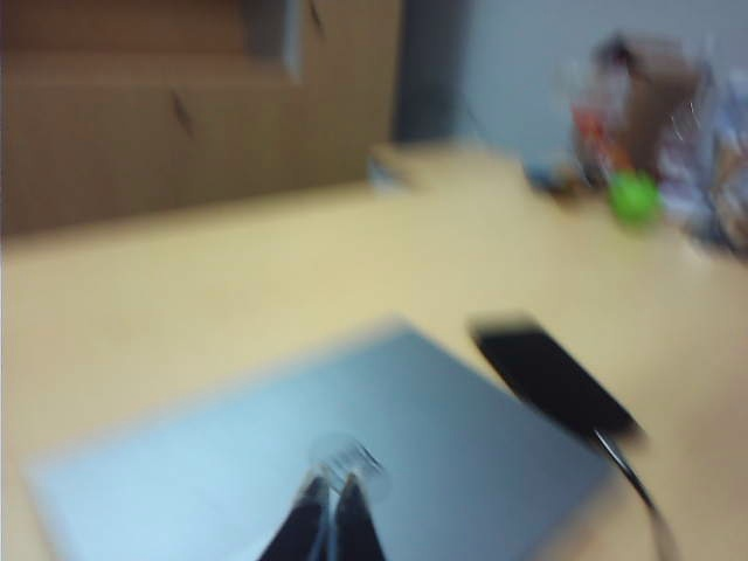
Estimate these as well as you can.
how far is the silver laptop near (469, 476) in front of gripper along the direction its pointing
189mm.

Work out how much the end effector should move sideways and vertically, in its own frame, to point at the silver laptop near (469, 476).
Right: 65mm / down: 212mm.

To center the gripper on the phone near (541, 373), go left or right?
Right.

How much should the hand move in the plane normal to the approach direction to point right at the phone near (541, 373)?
Right: 153mm / down: 236mm.

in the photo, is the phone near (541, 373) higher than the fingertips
Yes.

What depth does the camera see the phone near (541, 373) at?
496mm.

